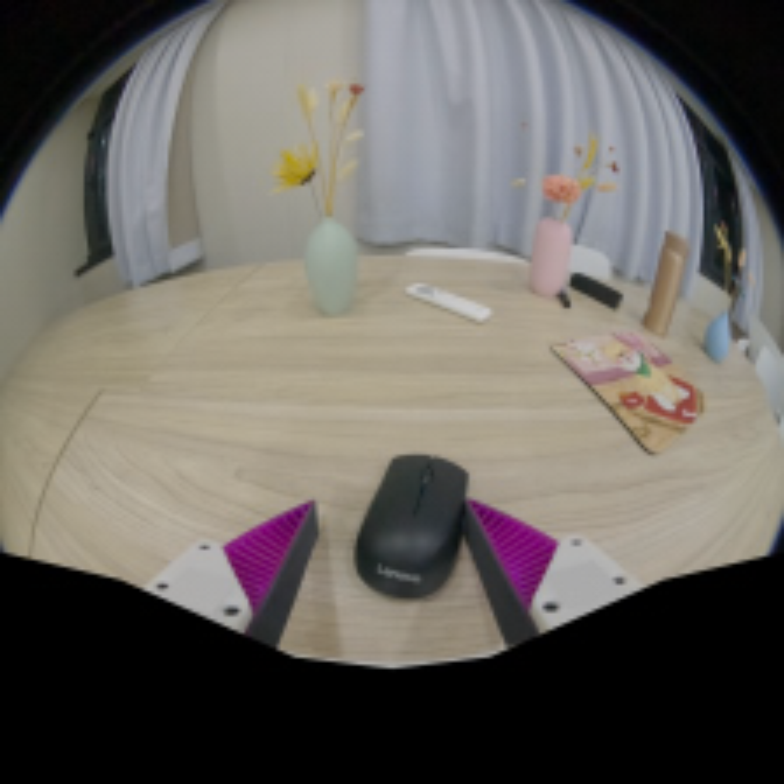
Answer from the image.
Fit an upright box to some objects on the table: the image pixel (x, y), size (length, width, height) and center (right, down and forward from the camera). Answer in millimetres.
1. black computer mouse: [411, 533]; [93, 55, 38]; [15, 80, 172] mm

